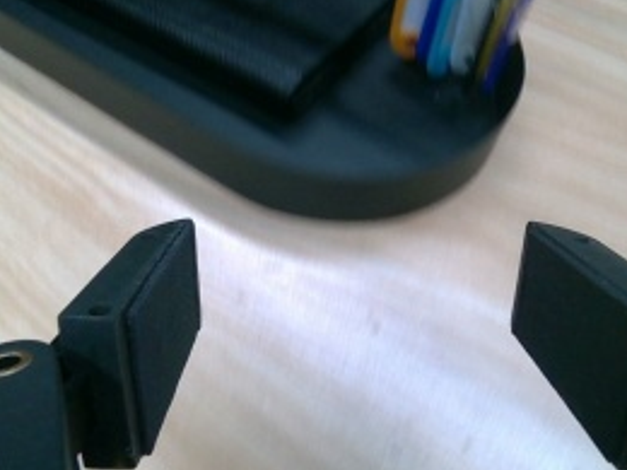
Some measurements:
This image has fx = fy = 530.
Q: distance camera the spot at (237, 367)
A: ~170 mm.
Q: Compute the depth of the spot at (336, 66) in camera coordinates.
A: ~236 mm.
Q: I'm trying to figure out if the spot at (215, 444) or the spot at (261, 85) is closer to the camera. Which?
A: The spot at (215, 444).
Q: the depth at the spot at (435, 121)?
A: ~236 mm.
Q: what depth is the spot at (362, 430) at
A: ~161 mm.
